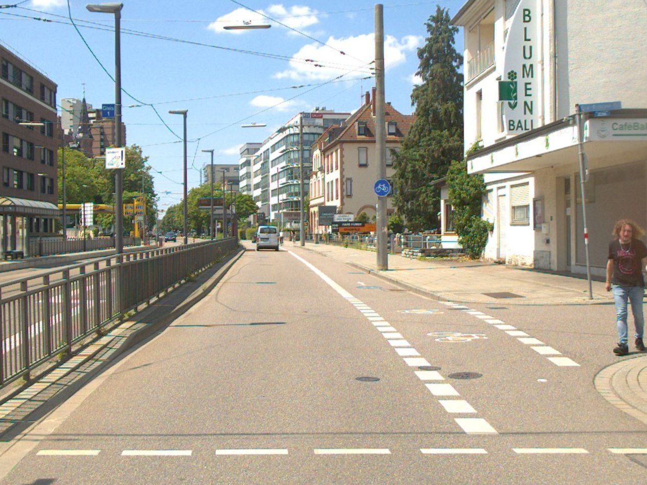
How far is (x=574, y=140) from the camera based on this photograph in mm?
17840

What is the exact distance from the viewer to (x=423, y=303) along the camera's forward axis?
1651 cm

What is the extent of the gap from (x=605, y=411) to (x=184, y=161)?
59.0 feet

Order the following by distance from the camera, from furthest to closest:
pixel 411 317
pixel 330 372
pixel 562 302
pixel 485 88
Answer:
pixel 485 88, pixel 562 302, pixel 411 317, pixel 330 372

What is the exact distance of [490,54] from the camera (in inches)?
1264

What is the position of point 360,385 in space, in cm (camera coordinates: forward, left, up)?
(802, -36, -133)

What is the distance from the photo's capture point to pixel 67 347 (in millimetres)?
8886

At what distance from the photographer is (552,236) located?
2554 cm

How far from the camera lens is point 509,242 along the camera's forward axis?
98.0ft

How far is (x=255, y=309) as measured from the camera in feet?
50.7

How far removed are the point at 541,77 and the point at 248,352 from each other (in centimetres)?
1912

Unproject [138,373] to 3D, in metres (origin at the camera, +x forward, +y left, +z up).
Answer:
(8.48, 1.93, -1.30)

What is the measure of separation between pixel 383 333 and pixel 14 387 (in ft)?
18.1

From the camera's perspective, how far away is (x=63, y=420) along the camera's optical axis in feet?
20.8

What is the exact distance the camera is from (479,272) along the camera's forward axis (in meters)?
26.1

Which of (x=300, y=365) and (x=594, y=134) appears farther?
(x=594, y=134)

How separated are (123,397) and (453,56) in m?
52.0

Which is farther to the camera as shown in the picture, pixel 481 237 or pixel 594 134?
pixel 481 237

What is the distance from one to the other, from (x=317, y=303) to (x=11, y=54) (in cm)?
6569

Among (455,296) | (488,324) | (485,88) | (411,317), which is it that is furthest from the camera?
(485,88)

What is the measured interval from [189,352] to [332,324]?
330 centimetres

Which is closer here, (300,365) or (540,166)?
(300,365)

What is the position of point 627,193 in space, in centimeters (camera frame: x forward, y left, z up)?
(2030, -744, 116)
